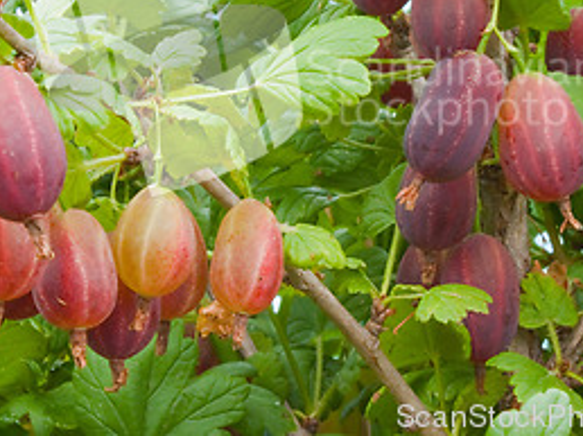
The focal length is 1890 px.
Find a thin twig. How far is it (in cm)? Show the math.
Location: (337, 317)
Edge pixels: (202, 170), (444, 434)
Size in the image = sqrt((444 - 202)**2 + (434 - 170)**2) = 358 px
Real size ~ 6.9 cm
Depth = focal length * real size / size in the image = 1890 * 6.9 / 358 = 36.4 cm
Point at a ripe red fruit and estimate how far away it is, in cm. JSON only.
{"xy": [10, 147], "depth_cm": 29.3}
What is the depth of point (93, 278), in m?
0.316
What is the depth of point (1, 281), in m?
0.310
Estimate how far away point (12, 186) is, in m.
0.294
